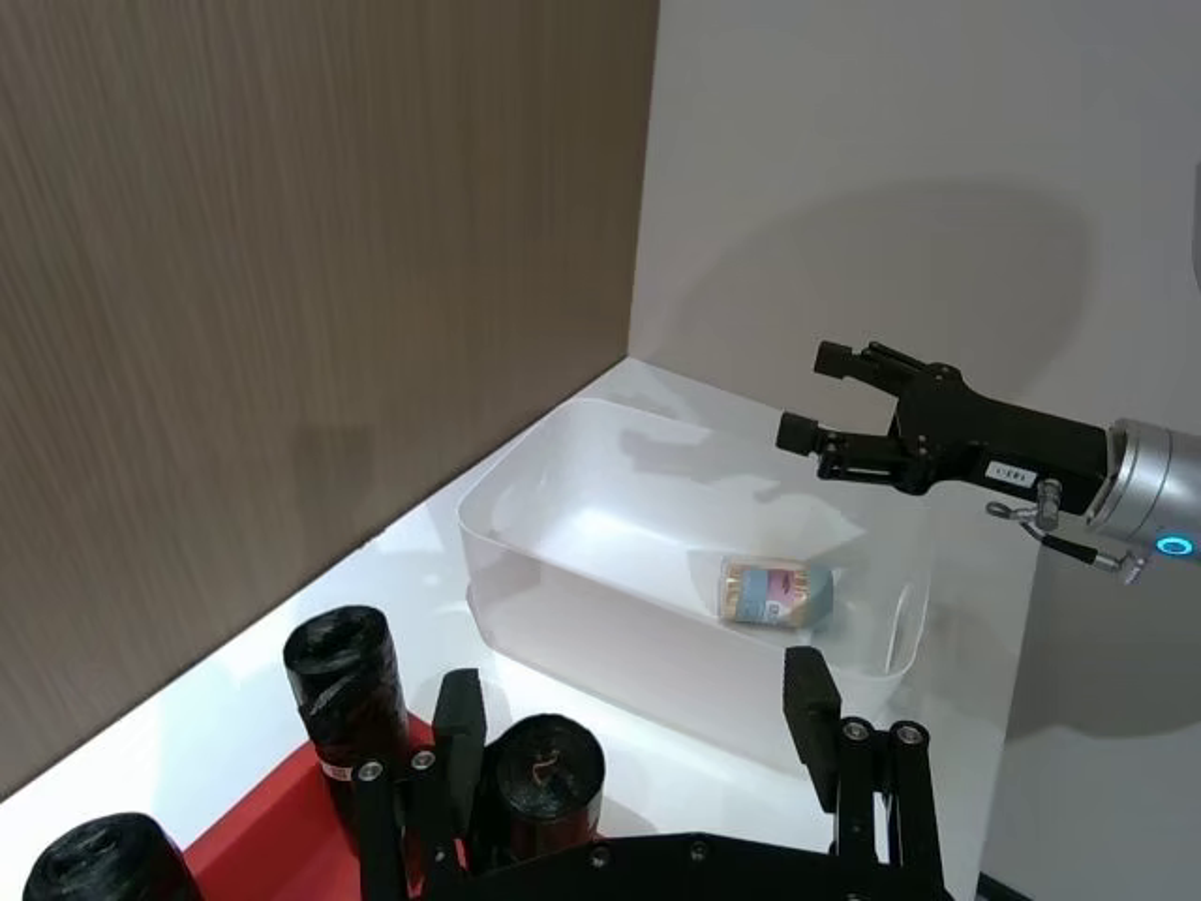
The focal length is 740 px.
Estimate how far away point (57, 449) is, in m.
0.391
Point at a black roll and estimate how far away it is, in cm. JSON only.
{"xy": [340, 656], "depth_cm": 33.2}
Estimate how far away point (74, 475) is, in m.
0.404
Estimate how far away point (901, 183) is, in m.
0.690
